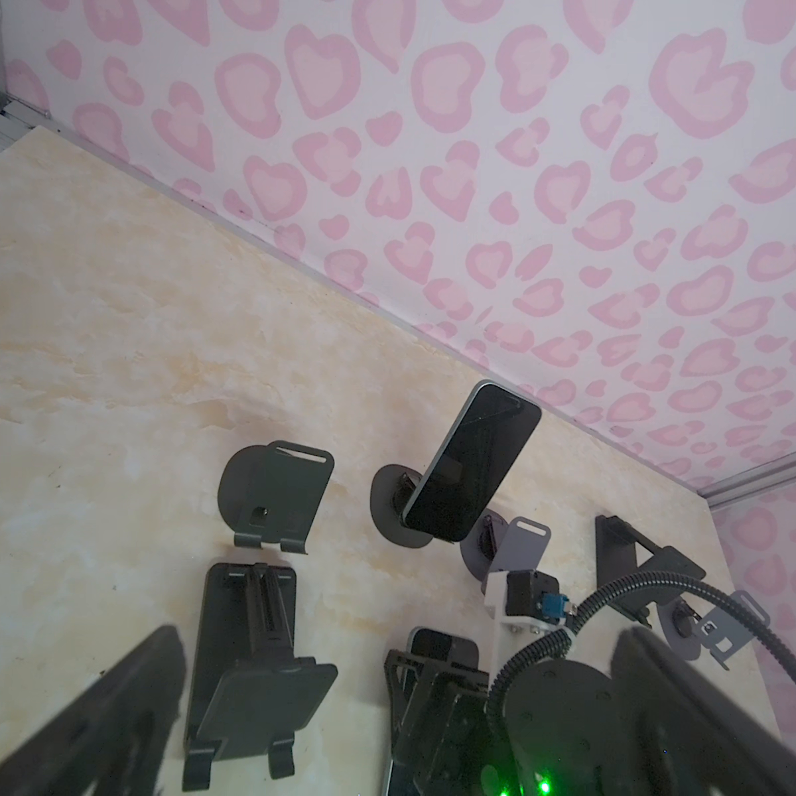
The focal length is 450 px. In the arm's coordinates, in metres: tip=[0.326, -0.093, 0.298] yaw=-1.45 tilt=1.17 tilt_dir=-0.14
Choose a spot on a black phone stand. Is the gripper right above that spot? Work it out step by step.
Black phone stand: at (257, 692)
Going straight down, the gripper lands at: (161, 721)
Offset right in the image ≈ 0.037 m
Offset up in the image ≈ 0.011 m
Image right, in the arm's axes = (cos(yaw), sin(yaw)) = (cos(-1.45), sin(-1.45)) = (0.121, -0.993)
Image up, in the arm's axes = (-sin(yaw), cos(yaw)) = (0.993, 0.121)
Move = offset right × image right + offset up × image up = 0.037 × (0.121, -0.993) + 0.011 × (0.993, 0.121) = (0.015, -0.035) m
Target = tip + move = (0.326, -0.093) + (0.015, -0.035) = (0.341, -0.128) m
Distance to move = √(0.015² + (-0.035)²) = 0.038 m
Lined up (within 0.02 m)? 0.038 ≥ 0.02, so no
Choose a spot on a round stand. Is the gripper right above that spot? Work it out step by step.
Round stand: at (385, 482)
Going straight down, the gripper lands at: (161, 721)
Offset right in the image ≈ 0.162 m
Offset up in the image ≈ 0.198 m
Image right, in the arm's axes = (cos(yaw), sin(yaw)) = (cos(-1.45), sin(-1.45)) = (0.121, -0.993)
Image up, in the arm's axes = (-sin(yaw), cos(yaw)) = (0.993, 0.121)
Move = offset right × image right + offset up × image up = 0.162 × (0.121, -0.993) + 0.198 × (0.993, 0.121) = (0.216, -0.137) m
Target = tip + move = (0.326, -0.093) + (0.216, -0.137) = (0.542, -0.230) m
Distance to move = √(0.216² + (-0.137)²) = 0.256 m
Lined up (within 0.02 m)? 0.256 ≥ 0.02, so no
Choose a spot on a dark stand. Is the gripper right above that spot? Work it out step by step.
Dark stand: at (275, 479)
Going straight down, the gripper lands at: (161, 721)
Offset right in the image ≈ 0.030 m
Offset up in the image ≈ 0.142 m
Image right, in the arm's axes = (cos(yaw), sin(yaw)) = (cos(-1.45), sin(-1.45)) = (0.121, -0.993)
Image up, in the arm's axes = (-sin(yaw), cos(yaw)) = (0.993, 0.121)
Move = offset right × image right + offset up × image up = 0.030 × (0.121, -0.993) + 0.142 × (0.993, 0.121) = (0.145, -0.013) m
Target = tip + move = (0.326, -0.093) + (0.145, -0.013) = (0.471, -0.106) m
Distance to move = √(0.145² + (-0.013)²) = 0.146 m
Lined up (within 0.02 m)? 0.146 ≥ 0.02, so no
